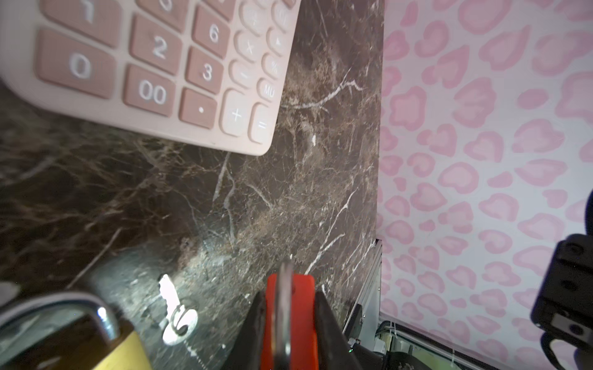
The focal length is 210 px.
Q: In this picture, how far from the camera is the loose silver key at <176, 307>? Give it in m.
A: About 0.121 m
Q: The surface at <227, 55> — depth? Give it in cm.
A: About 10.9 cm
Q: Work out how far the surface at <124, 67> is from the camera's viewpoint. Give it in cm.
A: About 7.7 cm
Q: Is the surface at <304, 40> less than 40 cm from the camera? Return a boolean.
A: True
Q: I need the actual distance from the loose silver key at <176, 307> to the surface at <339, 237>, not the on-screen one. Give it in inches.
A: About 10.0 in
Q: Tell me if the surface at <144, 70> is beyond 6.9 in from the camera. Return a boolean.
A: False
